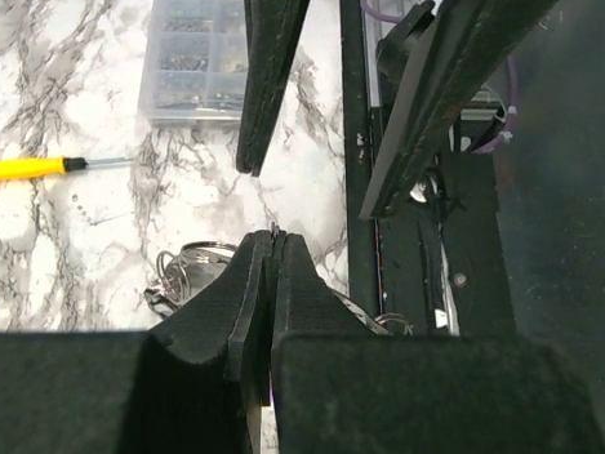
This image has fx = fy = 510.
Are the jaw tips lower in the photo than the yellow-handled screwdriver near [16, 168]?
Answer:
Yes.
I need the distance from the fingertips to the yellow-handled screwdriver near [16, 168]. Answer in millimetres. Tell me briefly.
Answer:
445 mm.
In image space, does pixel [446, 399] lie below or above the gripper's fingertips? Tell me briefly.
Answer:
Pixel [446, 399] appears below the gripper's fingertips in the photo.
